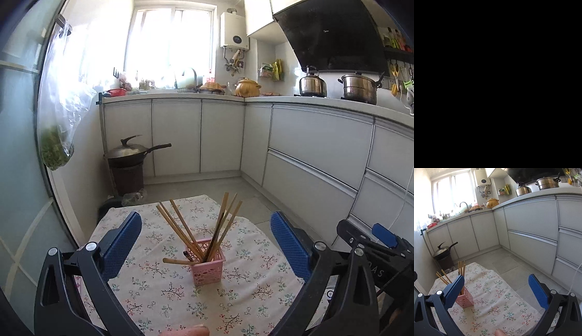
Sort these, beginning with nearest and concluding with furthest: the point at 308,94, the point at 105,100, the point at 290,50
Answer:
the point at 308,94 < the point at 105,100 < the point at 290,50

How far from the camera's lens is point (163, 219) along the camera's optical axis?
0.548 meters

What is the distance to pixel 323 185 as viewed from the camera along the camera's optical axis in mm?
658

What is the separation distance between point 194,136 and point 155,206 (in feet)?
2.700

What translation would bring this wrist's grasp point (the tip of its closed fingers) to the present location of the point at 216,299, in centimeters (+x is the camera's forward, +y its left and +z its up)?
(14.7, -2.1, -27.0)

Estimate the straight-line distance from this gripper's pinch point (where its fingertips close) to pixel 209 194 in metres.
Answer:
1.166

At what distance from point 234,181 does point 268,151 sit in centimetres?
49.4

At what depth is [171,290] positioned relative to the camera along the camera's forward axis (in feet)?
0.970

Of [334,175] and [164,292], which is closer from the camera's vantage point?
[164,292]

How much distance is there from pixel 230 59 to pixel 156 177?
159.0 cm

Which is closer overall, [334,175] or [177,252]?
[177,252]

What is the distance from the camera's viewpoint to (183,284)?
0.317 m

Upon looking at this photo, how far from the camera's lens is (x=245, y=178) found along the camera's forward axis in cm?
155.5

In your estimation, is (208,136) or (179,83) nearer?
(208,136)

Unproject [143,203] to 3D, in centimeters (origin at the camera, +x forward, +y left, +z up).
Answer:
(98.3, 42.1, -22.8)

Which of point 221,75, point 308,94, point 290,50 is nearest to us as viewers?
point 308,94

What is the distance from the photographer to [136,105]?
108.6 centimetres

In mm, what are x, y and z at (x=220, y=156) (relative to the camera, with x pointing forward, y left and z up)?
(1461, -120, 112)

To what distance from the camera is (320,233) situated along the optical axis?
0.658 m

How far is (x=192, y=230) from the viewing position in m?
0.510

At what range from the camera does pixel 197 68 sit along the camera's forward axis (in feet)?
5.364

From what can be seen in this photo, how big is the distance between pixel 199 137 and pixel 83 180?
3.132 feet

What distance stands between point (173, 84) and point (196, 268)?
181.6 centimetres

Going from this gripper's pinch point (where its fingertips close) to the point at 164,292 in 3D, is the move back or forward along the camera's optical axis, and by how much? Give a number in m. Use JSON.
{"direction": "forward", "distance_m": 0.157}

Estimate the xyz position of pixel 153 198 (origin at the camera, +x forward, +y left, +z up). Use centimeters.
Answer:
(117.6, 41.6, -22.8)

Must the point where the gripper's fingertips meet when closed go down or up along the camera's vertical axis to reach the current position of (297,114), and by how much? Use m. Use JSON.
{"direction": "up", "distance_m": 0.356}

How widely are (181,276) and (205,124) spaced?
116.7 centimetres
